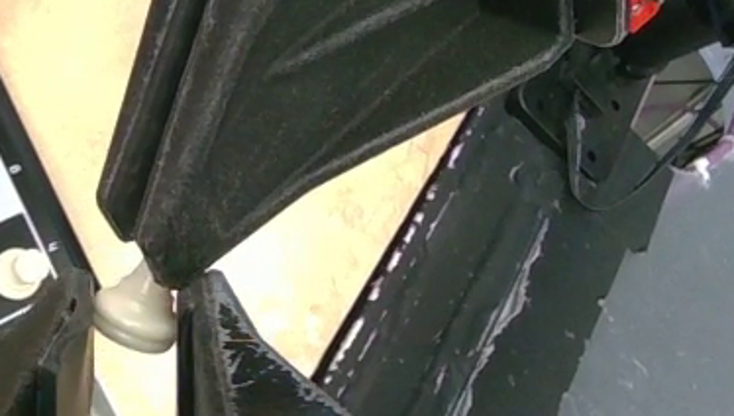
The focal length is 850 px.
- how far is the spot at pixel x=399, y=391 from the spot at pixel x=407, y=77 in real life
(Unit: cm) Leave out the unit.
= 26.5
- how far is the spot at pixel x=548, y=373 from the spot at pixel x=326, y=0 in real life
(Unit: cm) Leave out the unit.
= 34.0
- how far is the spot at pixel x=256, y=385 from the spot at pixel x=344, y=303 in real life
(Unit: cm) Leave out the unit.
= 29.2
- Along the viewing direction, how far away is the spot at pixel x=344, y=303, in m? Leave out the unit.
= 0.384
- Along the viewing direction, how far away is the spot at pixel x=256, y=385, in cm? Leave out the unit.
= 9.3
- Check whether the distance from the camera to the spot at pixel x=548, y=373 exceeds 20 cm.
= yes
